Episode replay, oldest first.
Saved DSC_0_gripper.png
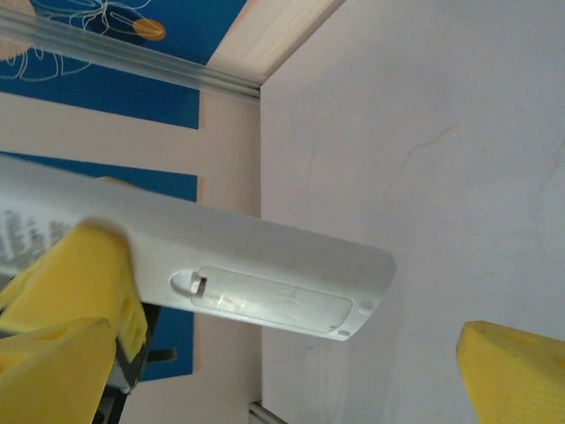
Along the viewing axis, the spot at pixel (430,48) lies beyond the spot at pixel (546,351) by 13.5 inches.
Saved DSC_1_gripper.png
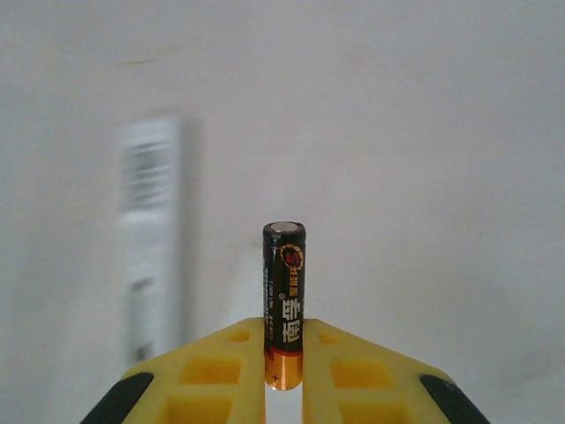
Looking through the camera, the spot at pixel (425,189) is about 6.6 inches away.
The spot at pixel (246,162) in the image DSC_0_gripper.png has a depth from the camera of 33.1 inches.
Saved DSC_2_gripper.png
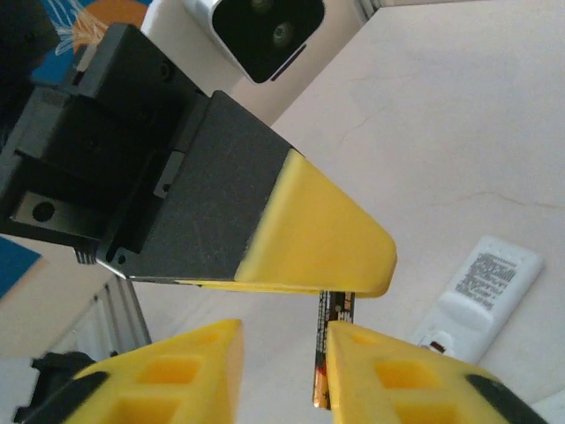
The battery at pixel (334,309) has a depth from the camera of 3.8 inches.
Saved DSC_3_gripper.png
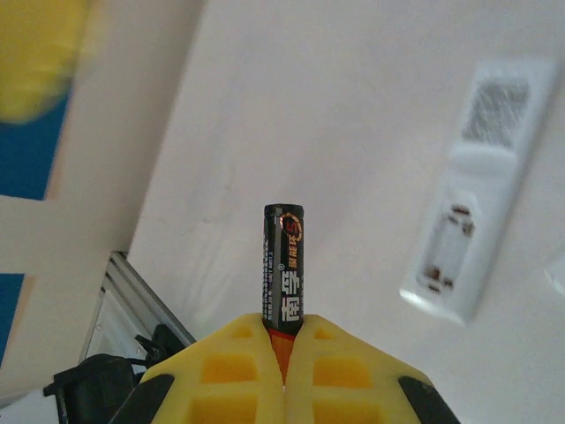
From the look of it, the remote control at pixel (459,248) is 9.4 inches from the camera.
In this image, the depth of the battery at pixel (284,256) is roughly 3.3 inches.
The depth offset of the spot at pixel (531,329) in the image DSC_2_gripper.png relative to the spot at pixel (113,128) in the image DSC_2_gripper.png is 6.4 inches.
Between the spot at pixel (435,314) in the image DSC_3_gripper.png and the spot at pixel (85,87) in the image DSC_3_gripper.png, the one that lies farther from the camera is the spot at pixel (85,87) in the image DSC_3_gripper.png.
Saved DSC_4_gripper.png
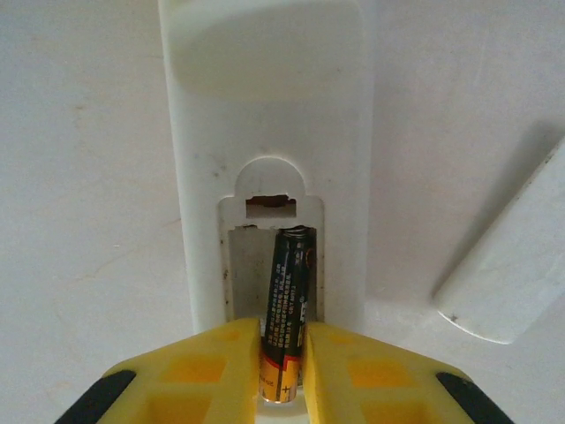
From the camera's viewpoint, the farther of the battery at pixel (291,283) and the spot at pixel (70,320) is the spot at pixel (70,320).
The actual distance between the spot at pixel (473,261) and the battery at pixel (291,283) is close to 2.1 inches.
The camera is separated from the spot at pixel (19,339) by 5.4 inches.
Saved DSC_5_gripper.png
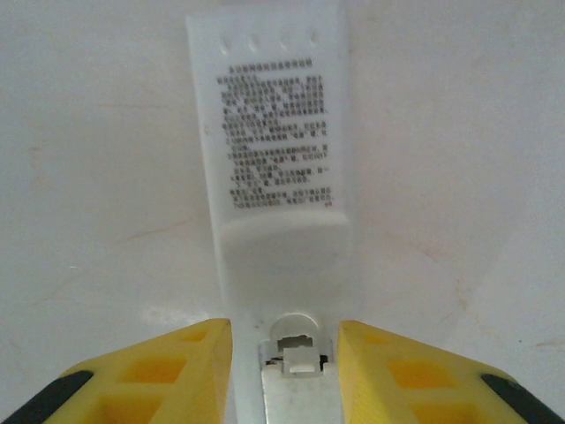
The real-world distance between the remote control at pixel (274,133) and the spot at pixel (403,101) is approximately 2.0 inches.
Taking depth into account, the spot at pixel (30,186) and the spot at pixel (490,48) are 6.7 inches apart.
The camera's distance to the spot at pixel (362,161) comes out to 4.9 inches.
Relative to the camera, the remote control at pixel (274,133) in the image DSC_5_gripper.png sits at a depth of 4.1 inches.
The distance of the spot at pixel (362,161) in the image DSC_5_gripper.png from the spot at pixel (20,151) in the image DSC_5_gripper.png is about 4.8 inches.
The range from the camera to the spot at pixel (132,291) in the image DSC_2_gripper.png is 23.9 inches.
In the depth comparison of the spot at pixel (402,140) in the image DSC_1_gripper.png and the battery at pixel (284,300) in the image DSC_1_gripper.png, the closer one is the battery at pixel (284,300) in the image DSC_1_gripper.png.
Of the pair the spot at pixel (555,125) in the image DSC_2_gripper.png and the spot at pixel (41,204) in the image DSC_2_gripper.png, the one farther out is the spot at pixel (555,125) in the image DSC_2_gripper.png.
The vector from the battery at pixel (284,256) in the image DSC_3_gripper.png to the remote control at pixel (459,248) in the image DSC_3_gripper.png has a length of 7.8 inches.
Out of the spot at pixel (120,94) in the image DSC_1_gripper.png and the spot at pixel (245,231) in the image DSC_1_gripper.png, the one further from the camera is the spot at pixel (120,94) in the image DSC_1_gripper.png.
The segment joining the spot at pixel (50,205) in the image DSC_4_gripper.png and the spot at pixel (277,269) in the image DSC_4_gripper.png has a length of 3.3 inches.
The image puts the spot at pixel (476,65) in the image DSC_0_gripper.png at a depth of 14.2 inches.
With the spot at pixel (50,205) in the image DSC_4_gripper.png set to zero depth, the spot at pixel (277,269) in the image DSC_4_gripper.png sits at -1.3 inches.
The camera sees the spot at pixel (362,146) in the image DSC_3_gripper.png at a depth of 12.4 inches.
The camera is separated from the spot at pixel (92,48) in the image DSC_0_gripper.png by 26.9 inches.
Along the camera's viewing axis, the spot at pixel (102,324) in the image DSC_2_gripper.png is 23.8 inches out.
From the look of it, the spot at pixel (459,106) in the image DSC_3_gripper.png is 10.3 inches from the camera.
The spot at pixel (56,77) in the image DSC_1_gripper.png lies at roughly 11.7 inches from the camera.
